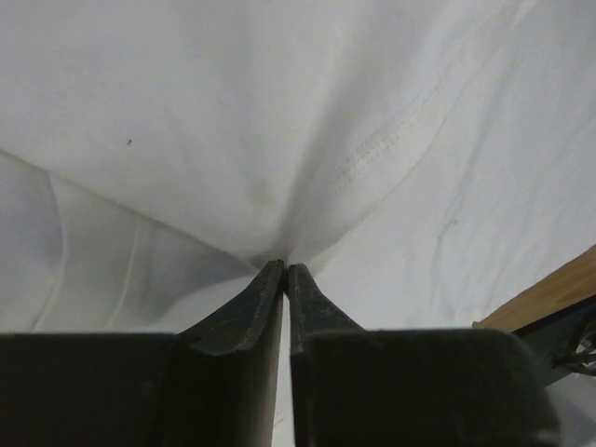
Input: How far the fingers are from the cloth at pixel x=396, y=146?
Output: approximately 67 millimetres
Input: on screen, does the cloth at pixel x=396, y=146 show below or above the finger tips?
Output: above
